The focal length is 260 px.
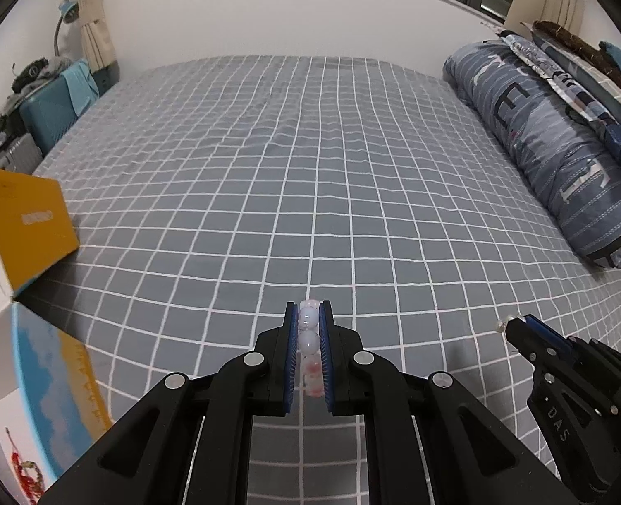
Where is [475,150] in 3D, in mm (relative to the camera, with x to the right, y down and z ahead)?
(445, -274, 538)

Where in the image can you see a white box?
(2, 454)

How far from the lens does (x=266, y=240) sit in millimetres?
312

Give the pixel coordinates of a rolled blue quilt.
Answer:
(557, 144)

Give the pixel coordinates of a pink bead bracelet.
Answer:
(311,343)

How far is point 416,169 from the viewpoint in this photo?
44.8 cm

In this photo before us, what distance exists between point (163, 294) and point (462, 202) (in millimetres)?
487

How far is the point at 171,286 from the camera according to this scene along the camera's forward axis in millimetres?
259

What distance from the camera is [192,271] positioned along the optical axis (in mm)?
274

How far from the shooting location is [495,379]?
0.206 m

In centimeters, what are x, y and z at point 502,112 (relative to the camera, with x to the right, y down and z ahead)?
(56.1, -40.4, 49.7)

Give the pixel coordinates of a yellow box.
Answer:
(27, 231)

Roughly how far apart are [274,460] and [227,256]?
22.6 centimetres

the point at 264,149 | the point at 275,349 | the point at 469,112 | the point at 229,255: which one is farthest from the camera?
the point at 469,112

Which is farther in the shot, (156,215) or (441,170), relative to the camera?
(441,170)

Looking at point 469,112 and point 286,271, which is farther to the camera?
point 469,112

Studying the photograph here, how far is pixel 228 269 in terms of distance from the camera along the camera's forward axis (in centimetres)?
28.2

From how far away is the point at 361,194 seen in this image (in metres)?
0.384

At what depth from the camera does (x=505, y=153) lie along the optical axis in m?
0.565

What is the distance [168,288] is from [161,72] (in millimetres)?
949

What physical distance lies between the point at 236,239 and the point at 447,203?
350mm
